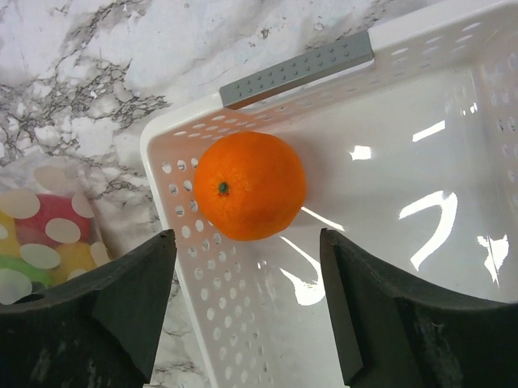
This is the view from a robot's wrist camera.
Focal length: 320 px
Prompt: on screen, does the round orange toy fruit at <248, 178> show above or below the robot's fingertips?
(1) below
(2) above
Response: (2) above

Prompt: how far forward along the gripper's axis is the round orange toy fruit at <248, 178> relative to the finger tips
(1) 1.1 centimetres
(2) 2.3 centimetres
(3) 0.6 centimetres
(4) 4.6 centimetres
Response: (4) 4.6 centimetres

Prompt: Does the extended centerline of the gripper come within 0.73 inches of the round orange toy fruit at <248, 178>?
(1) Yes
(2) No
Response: (1) Yes

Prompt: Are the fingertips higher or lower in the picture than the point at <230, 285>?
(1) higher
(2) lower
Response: (1) higher

